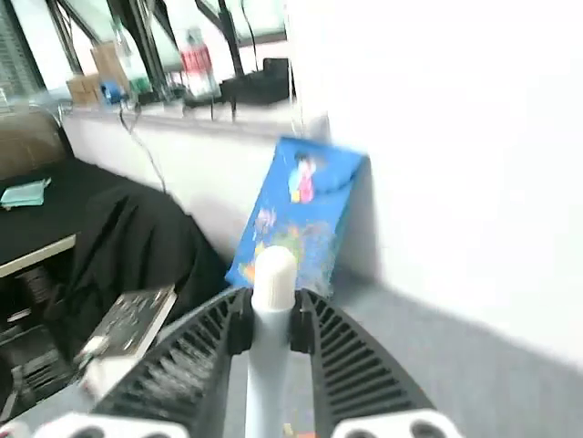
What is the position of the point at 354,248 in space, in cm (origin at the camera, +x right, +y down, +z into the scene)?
(9.3, 5.0, 70.4)

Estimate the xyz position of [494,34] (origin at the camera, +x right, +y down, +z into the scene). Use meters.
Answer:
(0.196, -0.187, 0.416)

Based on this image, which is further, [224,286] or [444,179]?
[224,286]

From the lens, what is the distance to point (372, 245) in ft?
2.194

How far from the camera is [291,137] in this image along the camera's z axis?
0.723 metres

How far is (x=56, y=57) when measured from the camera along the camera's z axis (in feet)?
6.830

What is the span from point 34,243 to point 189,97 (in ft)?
2.282

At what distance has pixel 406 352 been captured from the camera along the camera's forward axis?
535 mm

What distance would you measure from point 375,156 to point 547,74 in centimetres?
24.3

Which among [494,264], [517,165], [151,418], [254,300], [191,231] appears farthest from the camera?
[191,231]

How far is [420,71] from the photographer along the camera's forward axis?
0.494m

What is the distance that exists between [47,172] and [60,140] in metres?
0.234

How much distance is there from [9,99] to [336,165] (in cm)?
229.1

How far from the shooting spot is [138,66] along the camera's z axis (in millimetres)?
1371

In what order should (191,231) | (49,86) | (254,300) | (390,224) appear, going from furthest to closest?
(49,86), (191,231), (390,224), (254,300)

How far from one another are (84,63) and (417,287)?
192.4 centimetres

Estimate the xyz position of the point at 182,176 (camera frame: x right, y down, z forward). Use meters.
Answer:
(-0.341, -0.125, 1.191)

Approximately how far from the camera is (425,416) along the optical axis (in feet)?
0.250

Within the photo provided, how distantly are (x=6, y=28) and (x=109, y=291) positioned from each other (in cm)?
196.3

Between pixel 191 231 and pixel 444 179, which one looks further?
pixel 191 231

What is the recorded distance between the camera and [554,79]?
0.391 meters

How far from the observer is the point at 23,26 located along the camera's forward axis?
2.138 meters

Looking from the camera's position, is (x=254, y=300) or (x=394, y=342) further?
(x=394, y=342)
